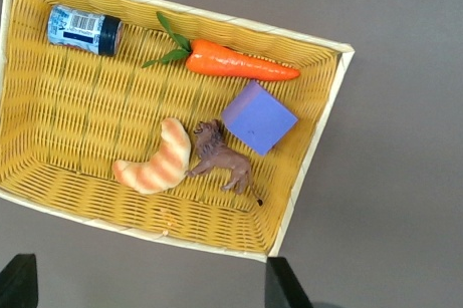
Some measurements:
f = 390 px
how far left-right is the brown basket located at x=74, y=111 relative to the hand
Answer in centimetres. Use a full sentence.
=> The TCP must translate sideways to align with the brown basket located at x=74, y=111, by 12.9cm to the left.
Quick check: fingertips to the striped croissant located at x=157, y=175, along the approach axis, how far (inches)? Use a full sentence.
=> Depth-wise, along the approach, the striped croissant located at x=157, y=175 lies in front of the fingers by 13.3in.
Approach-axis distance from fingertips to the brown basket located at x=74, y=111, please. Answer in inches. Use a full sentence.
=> To be level with the brown basket located at x=74, y=111, the gripper must still advance 14.4in.
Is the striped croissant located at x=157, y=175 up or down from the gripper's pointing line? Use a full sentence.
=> In the gripper's frame, the vertical direction toward the striped croissant located at x=157, y=175 is down.
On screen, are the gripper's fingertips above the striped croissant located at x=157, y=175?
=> No.
